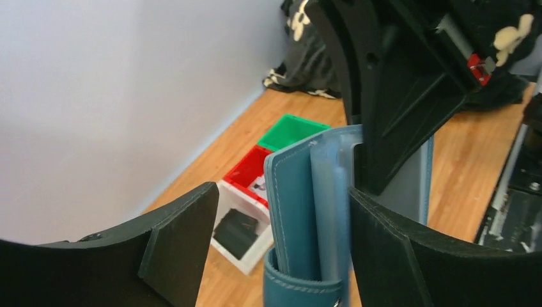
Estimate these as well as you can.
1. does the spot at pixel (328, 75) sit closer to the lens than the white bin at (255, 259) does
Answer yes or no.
no
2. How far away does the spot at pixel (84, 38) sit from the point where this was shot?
57.4 cm
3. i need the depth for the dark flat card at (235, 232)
60.0 cm
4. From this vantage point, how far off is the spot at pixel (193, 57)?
77.1 cm
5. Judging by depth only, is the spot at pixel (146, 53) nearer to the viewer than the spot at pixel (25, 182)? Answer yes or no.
no
